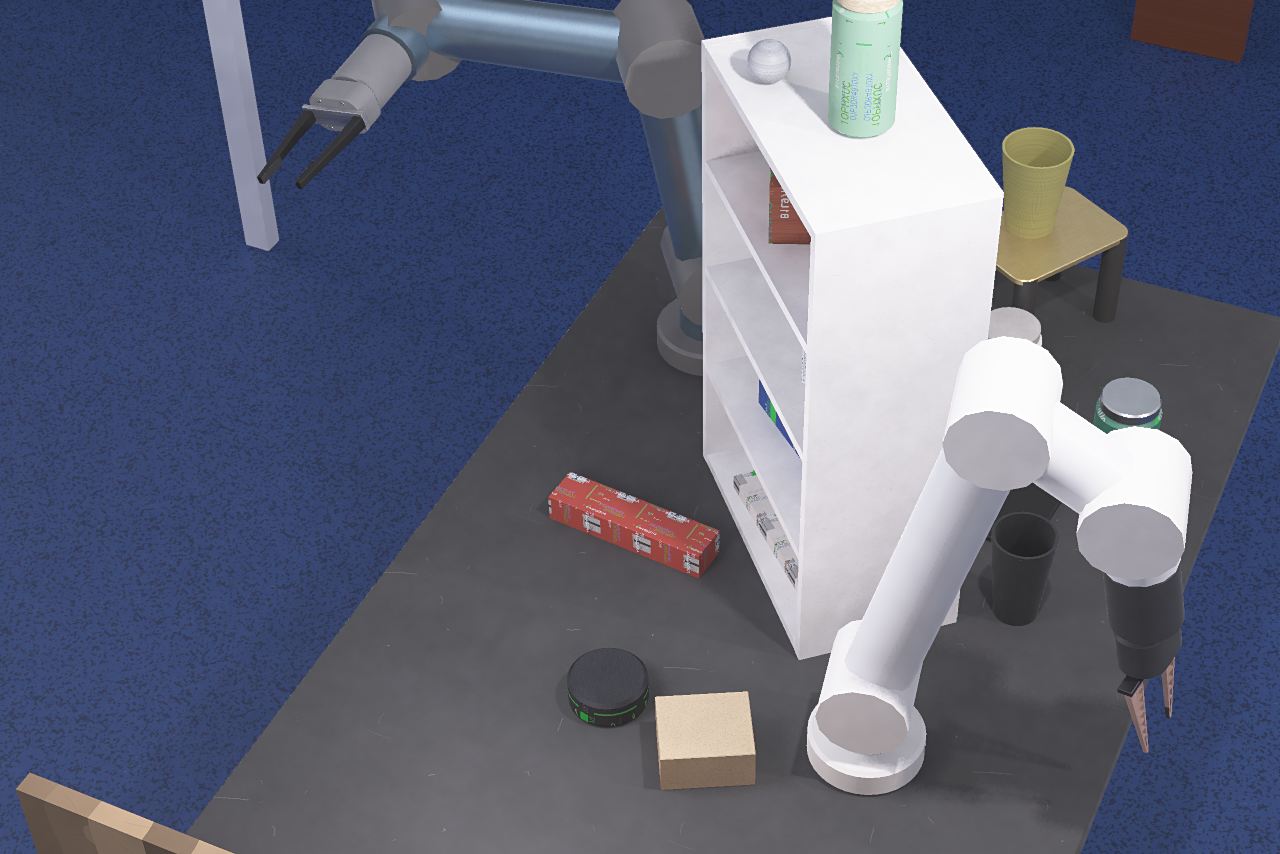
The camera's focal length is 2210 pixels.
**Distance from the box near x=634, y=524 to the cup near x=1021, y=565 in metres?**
~0.43 metres

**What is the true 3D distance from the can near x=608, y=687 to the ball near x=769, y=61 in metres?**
~0.66 metres

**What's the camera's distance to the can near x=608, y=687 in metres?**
~2.29 metres

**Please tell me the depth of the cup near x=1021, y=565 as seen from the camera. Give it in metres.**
~2.31 metres

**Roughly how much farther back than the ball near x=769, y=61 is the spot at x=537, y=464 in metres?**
~0.47 metres

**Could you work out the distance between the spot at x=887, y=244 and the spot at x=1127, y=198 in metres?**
~2.38 metres

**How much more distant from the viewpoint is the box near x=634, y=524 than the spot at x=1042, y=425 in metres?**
~0.60 metres

